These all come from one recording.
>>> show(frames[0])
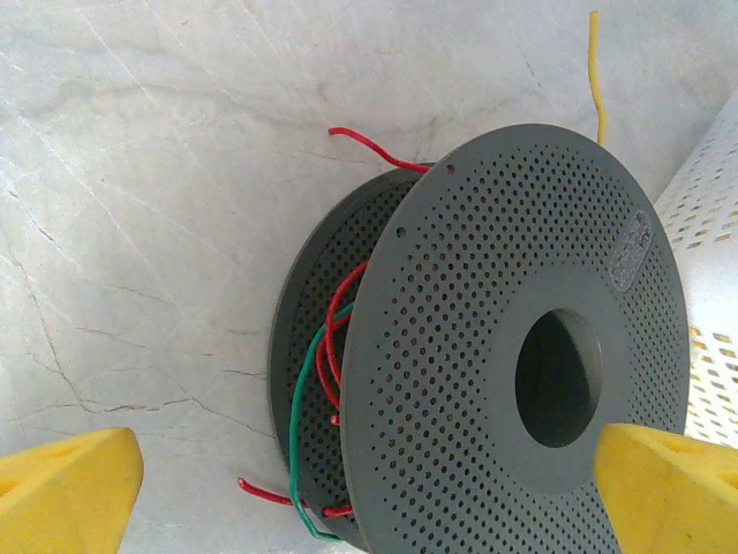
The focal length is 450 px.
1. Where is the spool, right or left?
right
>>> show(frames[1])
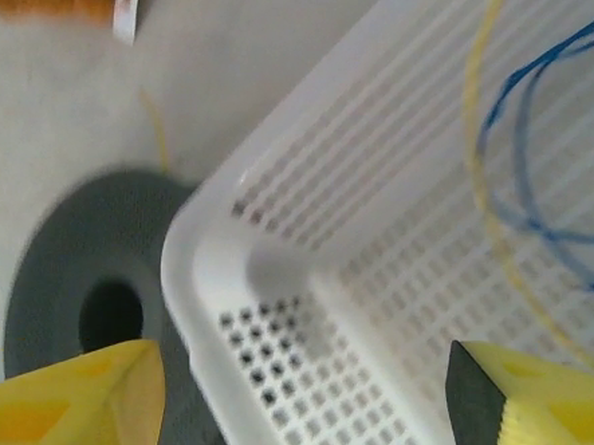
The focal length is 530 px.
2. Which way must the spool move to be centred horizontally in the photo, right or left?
right
